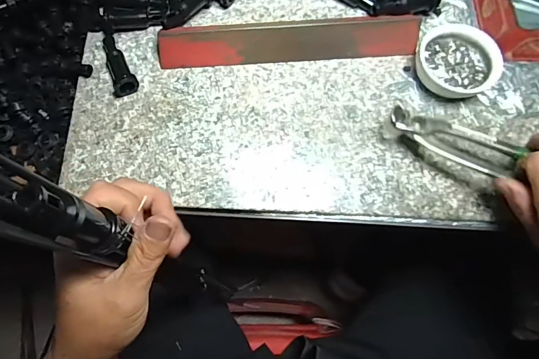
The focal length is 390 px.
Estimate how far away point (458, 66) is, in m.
0.360
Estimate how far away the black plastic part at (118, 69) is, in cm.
39.2
